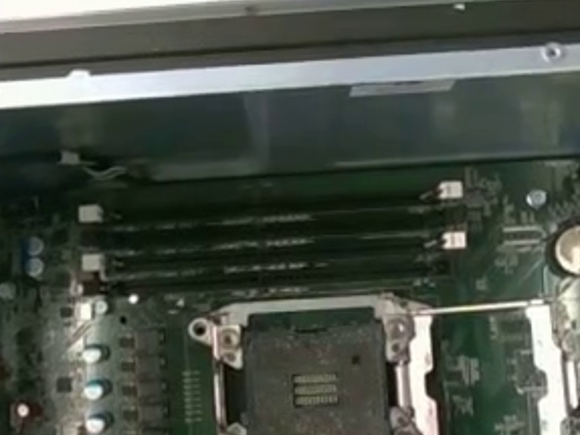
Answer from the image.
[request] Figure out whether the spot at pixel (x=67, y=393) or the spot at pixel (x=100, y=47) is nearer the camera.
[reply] spot at pixel (x=100, y=47)
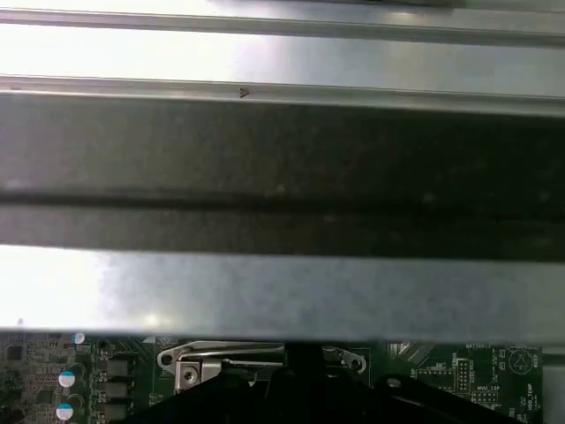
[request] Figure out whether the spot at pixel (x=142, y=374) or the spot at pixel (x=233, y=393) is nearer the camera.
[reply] spot at pixel (x=233, y=393)
